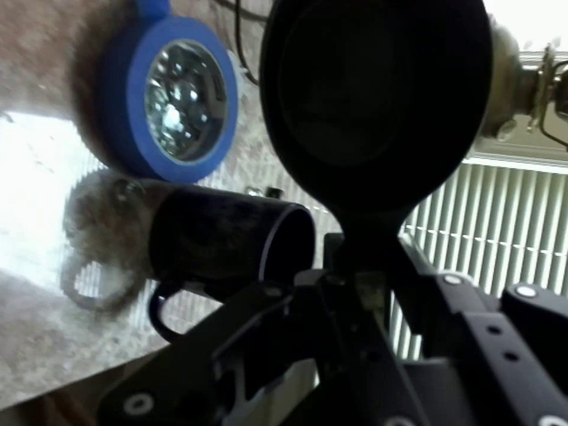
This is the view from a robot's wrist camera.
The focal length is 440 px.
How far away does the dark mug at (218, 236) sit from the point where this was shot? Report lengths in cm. Roughly 28.4 cm.
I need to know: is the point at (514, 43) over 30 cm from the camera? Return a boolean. True
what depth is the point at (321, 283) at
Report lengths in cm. Roughly 12.8 cm.
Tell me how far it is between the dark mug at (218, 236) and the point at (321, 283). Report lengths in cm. Roughly 16.5 cm.
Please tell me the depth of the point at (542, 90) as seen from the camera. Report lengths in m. Roughly 0.381 m.
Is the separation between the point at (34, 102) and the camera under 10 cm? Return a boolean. False
